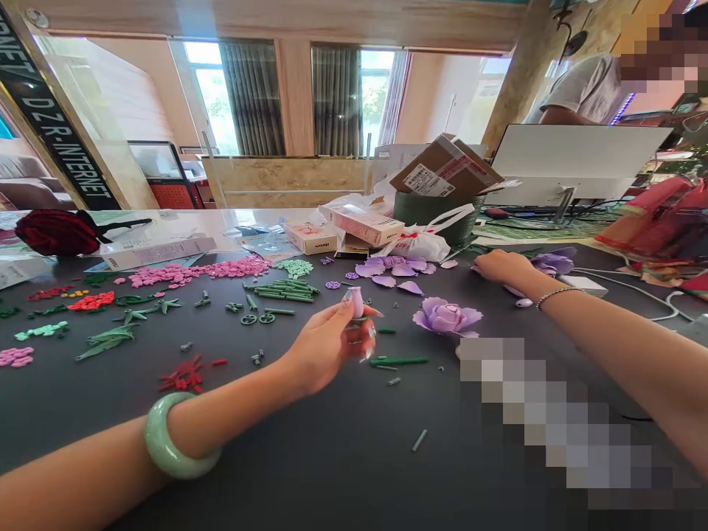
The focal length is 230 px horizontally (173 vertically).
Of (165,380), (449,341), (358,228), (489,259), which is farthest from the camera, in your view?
(358,228)

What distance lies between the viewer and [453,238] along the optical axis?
0.69m

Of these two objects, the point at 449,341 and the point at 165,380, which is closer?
the point at 165,380

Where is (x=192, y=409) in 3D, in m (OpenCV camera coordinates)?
(-0.121, 0.144, 0.162)

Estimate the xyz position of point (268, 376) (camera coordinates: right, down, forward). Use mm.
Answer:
(-71, 122, 186)

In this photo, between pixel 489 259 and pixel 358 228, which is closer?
pixel 489 259

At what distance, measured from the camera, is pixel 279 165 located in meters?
2.29

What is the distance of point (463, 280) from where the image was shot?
503mm

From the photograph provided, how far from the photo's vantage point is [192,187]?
319.8 centimetres

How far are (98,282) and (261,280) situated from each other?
340mm

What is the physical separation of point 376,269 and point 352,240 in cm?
18.7

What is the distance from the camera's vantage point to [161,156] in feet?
9.16

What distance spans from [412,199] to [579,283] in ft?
1.51

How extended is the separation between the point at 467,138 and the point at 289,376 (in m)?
4.06

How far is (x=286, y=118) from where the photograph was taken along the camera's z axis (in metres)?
2.10

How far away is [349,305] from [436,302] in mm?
169

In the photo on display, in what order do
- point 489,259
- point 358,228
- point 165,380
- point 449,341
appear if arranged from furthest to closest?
point 358,228, point 489,259, point 449,341, point 165,380

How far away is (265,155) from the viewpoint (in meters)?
2.31

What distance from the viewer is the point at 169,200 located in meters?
3.07

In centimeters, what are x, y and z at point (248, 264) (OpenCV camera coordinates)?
(-24.1, -0.4, 51.2)

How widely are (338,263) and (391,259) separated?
0.12 m

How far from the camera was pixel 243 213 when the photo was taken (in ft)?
24.55
